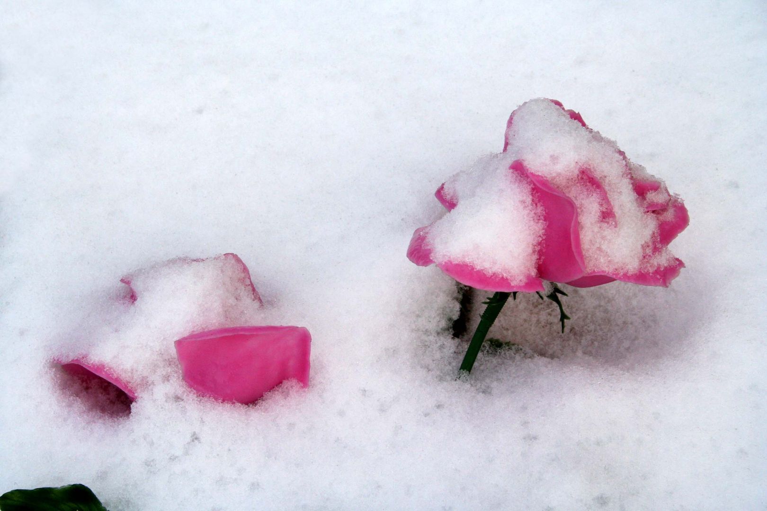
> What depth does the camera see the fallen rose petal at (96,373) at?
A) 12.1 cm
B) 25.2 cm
B
